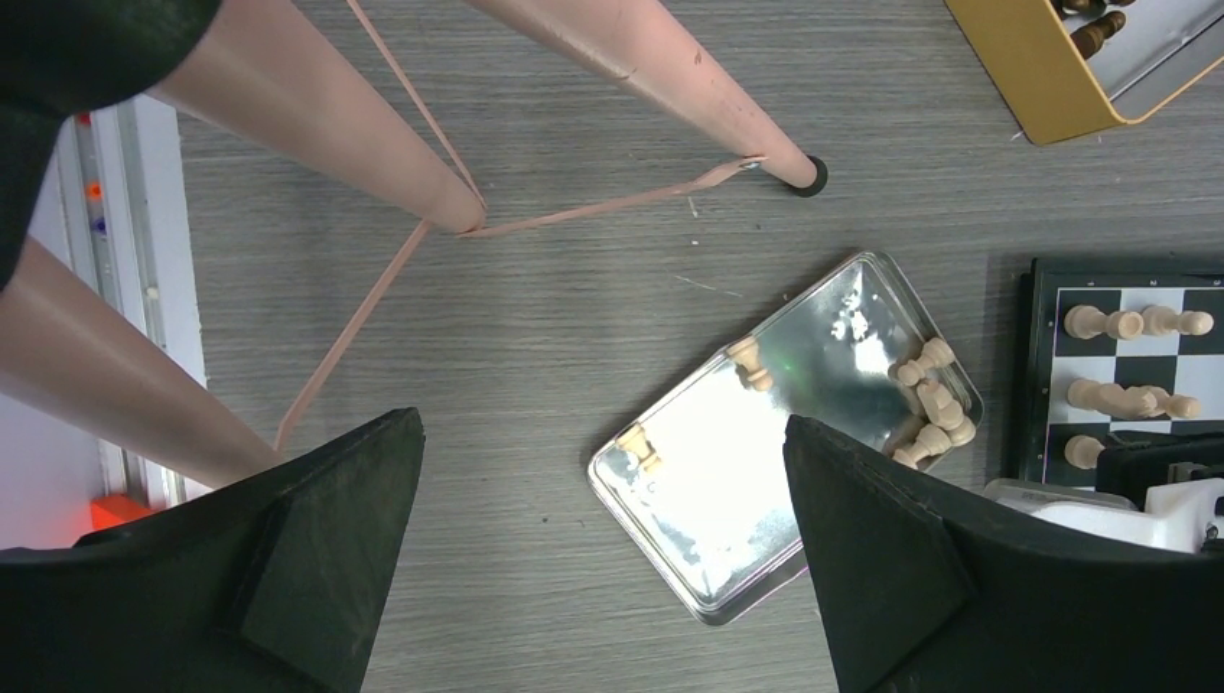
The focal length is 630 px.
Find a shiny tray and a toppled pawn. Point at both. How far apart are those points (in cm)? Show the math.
Shiny tray: at (703, 511), depth ~ 33.6 cm
Toppled pawn: at (937, 357), depth ~ 32.3 cm
Offset across the image ~ 14.6 cm
Depth offset = 33.6 - 32.3 = 1.3 cm
Straight-line distance = sqrt(offset across the image**2 + depth offset**2) = sqrt(14.6**2 + 1.3**2) = 14.7 cm
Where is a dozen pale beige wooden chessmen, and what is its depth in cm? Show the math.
Location: (745, 350)
Edges: (738, 341), (762, 390)
Apparent size = sqrt((762 - 738)**2 + (390 - 341)**2) = 55 px
Actual size ~ 2.8 cm
Depth = focal length * actual size / apparent size = 630 * 2.8 / 55 = 32.1 cm
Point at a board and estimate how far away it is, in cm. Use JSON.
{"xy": [1175, 361], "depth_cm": 33.0}
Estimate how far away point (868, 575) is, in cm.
10.1
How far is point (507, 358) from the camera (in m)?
0.317
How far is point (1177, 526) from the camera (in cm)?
19.5
